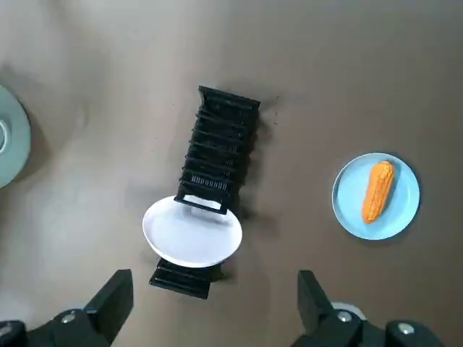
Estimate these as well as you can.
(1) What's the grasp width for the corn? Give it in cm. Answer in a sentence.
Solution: I'd estimate 4.1 centimeters.
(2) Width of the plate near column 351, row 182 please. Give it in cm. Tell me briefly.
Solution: About 18.2 centimeters, judging by the image.
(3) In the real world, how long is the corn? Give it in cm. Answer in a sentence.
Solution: It comes to about 13.0 centimeters.
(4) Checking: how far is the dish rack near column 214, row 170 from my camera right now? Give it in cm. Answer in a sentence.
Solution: It's about 57.7 centimeters away.
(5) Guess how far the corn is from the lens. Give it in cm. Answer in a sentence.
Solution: Its depth is about 56.2 centimeters.
